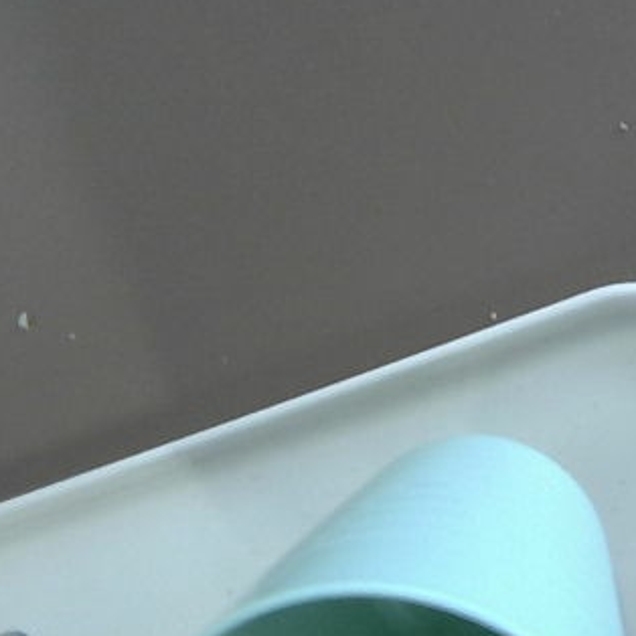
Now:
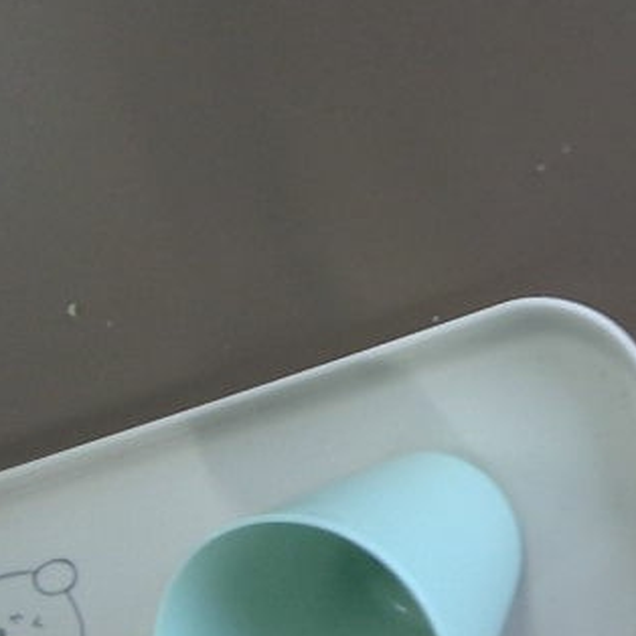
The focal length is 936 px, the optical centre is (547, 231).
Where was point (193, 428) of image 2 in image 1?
[190, 460]
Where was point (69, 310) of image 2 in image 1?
[20, 321]
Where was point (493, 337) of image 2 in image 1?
[570, 333]
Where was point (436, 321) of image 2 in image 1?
[496, 316]
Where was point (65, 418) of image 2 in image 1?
[18, 455]
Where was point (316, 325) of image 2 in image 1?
[342, 326]
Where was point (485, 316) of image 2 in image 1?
[563, 307]
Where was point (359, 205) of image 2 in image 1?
[394, 175]
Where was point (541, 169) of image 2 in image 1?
[628, 121]
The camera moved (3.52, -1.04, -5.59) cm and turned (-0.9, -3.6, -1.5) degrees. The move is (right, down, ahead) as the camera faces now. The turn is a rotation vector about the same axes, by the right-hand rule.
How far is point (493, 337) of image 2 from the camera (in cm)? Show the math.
Same point in image 1: (570, 333)
Lens distortion: small
Without the rotation = (570, 333) rotated by (0.9, 3.6, 1.5) degrees = (626, 320)
Disparity in x = 626 - 493 = 133 px
Pixels from centre = 626 - 547 = 79 px
Depth = (focal length * move right - pixels from centre * move ahead) / disparity = (936 * 3.52 - 79 * (-5.59)) / 133 = (3294.72 - (-441.61)) / 133 = 3736.33 / 133 = 28.1 cm
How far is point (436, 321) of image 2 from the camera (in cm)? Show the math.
Same point in image 1: (496, 316)
Lens distortion: small
Without the rotation = (496, 316) rotated by (0.9, 3.6, 1.5) degrees = (553, 300)
Disparity in x = 553 - 436 = 117 px
Pixels from centre = 553 - 547 = 6 px
Depth = (focal length * move right - pixels from centre * move ahead) / disparity = (936 * 3.52 - 6 * (-5.59)) / 117 = (3294.72 - (-33.54)) / 117 = 3328.26 / 117 = 28.4 cm
